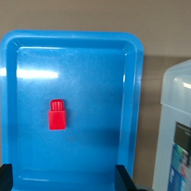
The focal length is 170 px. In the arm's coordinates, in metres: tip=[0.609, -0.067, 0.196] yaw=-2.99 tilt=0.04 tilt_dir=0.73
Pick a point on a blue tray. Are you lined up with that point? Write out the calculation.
Blue tray: pixel (10, 134)
Spot straight below the gripper: (73, 128)
Error right in the picture ≈ -0.127 m
Error up in the picture ≈ -0.008 m
Picture right, in the arm's axes = (cos(yaw), sin(yaw)) = (cos(-2.99), sin(-2.99)) = (-0.989, -0.151)
Picture up, in the arm's axes = (-sin(yaw), cos(yaw)) = (0.151, -0.989)
Move = error right · picture right + error up · picture up = -0.127 · (-0.989, -0.151) + (-0.008) · (0.151, -0.989) = (0.124, 0.027) m
New position = tip + move = (0.609, -0.067) + (0.124, 0.027) = (0.733, -0.040) m
Length of the move = √(0.124² + 0.027²) = 0.127 m
Lined up (within 0.02 m)? 0.127 ≥ 0.02, so no
